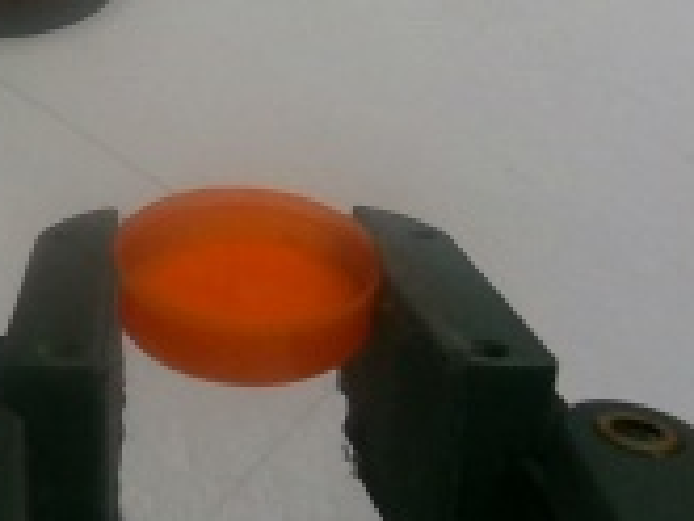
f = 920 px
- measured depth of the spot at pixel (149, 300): 3.1 in.
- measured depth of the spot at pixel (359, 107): 9.0 in.
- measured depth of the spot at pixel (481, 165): 8.7 in.
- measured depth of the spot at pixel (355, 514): 6.1 in.
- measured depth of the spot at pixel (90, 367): 2.4 in.
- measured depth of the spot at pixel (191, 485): 6.0 in.
